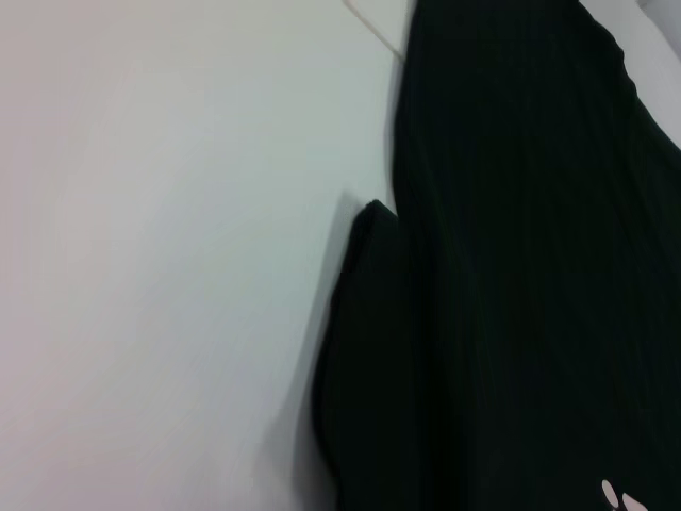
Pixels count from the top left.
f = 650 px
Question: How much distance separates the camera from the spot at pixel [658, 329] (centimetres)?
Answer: Around 45.0cm.

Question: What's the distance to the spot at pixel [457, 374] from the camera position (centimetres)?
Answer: 24.2cm, roughly.

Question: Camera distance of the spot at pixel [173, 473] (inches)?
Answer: I'd estimate 6.4in.

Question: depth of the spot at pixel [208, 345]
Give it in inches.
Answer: About 7.2in from the camera.

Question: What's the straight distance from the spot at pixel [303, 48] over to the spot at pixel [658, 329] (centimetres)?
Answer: The distance is about 32.5cm.

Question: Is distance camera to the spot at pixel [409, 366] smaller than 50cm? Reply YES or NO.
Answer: YES

